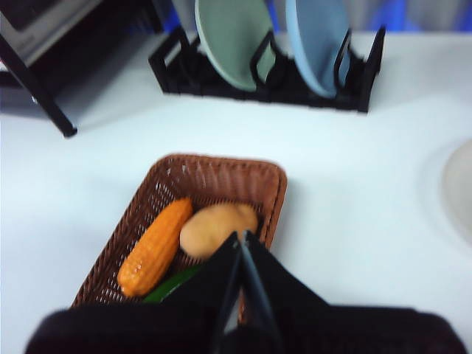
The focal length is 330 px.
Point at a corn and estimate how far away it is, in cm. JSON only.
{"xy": [155, 247], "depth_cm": 38.7}
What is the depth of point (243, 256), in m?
0.11
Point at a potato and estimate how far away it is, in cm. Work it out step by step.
Location: (219, 229)
Edge pixels: (180, 247), (252, 207)
Apparent span = sqrt((252 - 180)**2 + (247 - 207)**2) = 82 px
True span ~ 9.5 cm
Depth = focal length * true span / apparent span = 330 * 9.5 / 82 = 38.2 cm
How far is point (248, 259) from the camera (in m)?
0.10
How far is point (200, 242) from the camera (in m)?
0.36
